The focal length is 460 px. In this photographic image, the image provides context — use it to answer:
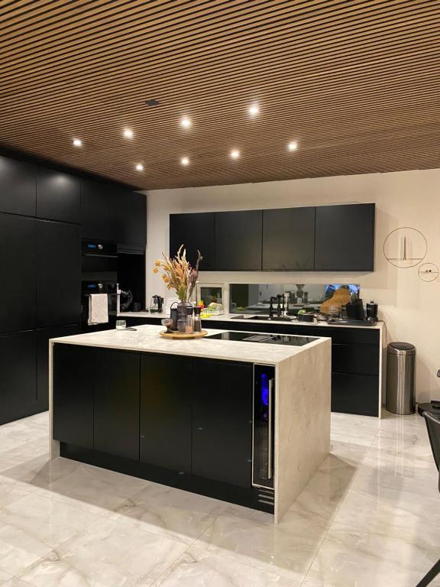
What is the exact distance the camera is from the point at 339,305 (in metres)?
5.58

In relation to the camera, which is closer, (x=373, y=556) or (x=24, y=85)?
(x=373, y=556)

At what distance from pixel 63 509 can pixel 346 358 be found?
10.7ft

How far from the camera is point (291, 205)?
5875mm

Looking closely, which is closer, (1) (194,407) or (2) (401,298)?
(1) (194,407)

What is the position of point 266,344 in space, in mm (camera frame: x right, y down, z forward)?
(340, 368, 3309)

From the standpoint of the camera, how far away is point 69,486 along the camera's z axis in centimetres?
312

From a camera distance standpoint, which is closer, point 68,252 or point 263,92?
point 263,92

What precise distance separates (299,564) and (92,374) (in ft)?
6.25

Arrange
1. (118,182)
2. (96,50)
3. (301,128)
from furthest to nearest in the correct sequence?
(118,182)
(301,128)
(96,50)

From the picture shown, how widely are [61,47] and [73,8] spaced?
0.38m

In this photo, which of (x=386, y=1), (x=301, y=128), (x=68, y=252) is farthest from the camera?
(x=68, y=252)

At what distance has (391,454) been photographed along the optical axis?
379cm

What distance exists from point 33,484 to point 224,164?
3651 millimetres

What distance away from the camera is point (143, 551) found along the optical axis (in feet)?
7.77

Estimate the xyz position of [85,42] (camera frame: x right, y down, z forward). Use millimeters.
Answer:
(-742, -1388, 2527)

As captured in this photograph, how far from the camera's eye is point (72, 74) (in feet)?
9.52

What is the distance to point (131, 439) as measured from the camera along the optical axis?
322 cm

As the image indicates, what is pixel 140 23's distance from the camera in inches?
92.0

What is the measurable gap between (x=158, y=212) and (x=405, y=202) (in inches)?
131

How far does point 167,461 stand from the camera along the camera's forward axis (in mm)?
3076

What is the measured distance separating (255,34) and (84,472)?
3.07 meters

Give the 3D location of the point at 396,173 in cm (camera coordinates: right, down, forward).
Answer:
(205, -140, 533)
